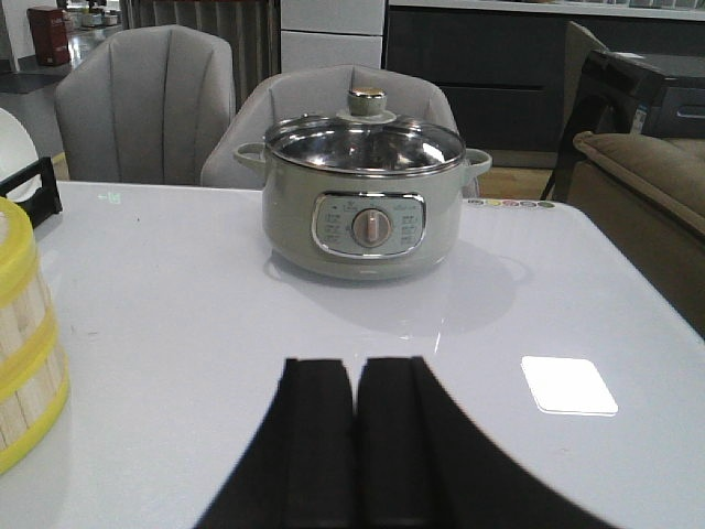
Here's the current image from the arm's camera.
Query: I want to know how far the spot at pixel (698, 106) is from the spot at pixel (582, 231). I need it in cm.
Result: 120.5 cm
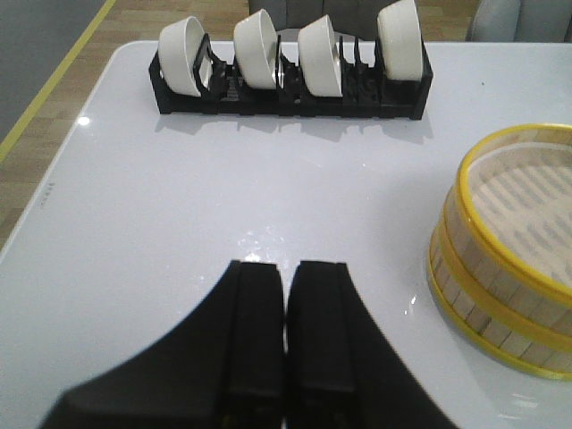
Query: I want to know how far the spot at pixel (291, 88) is from the spot at pixel (43, 119). I need it in cm.
Result: 173.4 cm
